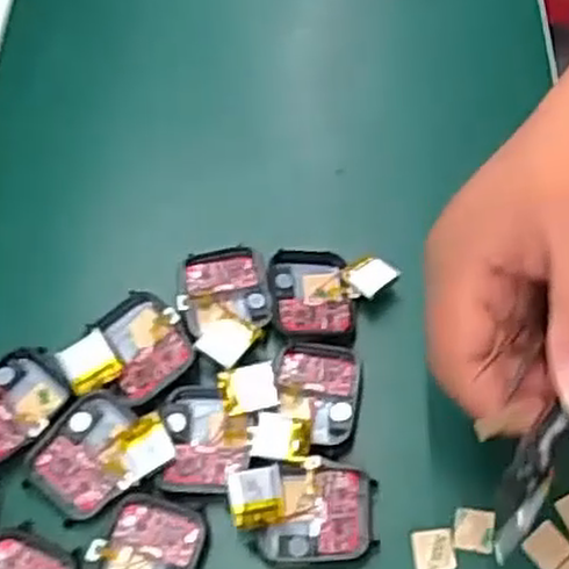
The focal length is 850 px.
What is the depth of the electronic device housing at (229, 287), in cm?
37.5
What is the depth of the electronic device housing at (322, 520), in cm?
33.2
